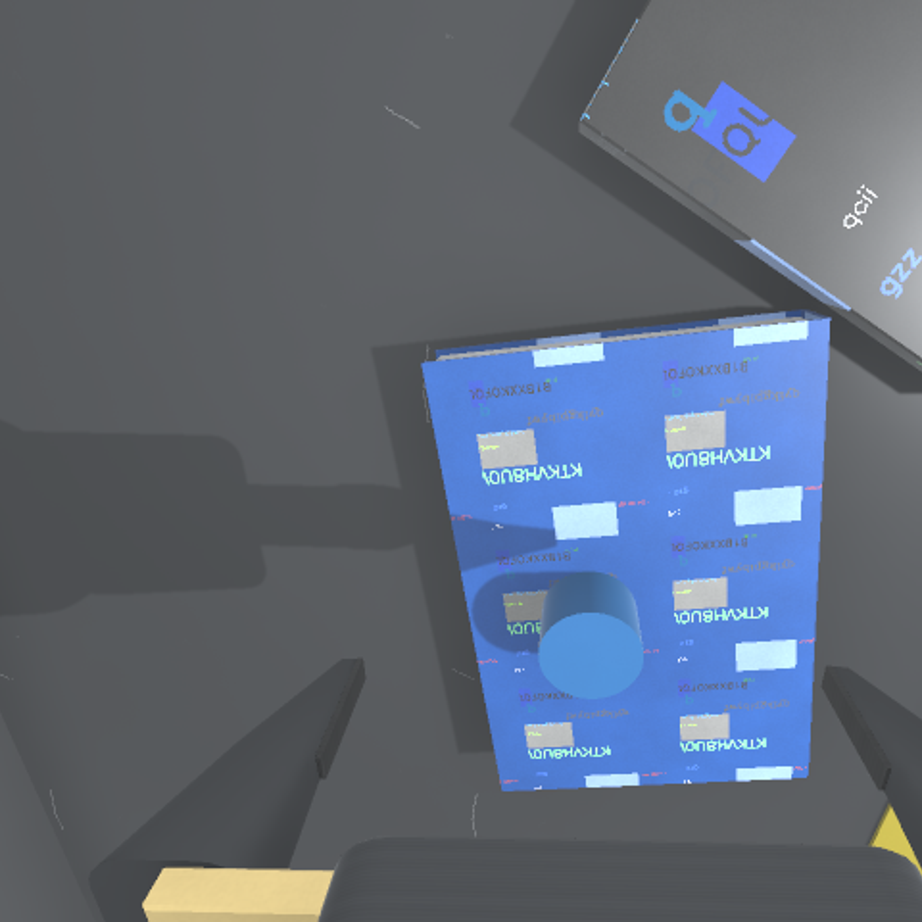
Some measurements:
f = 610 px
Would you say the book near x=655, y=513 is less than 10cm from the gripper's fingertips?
Yep
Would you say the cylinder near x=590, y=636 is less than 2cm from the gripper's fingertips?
Nope
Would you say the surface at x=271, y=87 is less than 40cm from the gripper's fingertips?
Yep
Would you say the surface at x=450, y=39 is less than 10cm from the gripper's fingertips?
Nope
